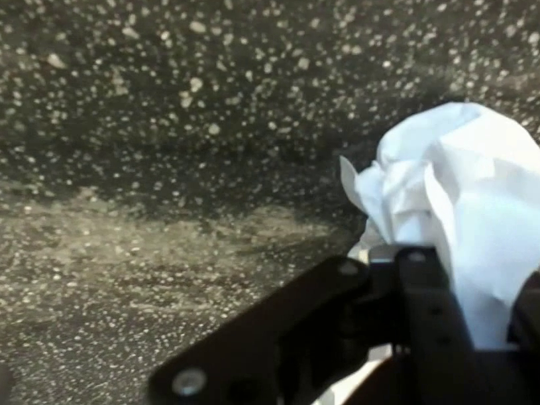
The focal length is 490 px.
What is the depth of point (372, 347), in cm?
12.4
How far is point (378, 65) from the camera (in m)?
0.145
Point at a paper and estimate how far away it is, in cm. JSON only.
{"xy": [461, 191], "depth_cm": 13.4}
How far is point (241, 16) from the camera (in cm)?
13.4
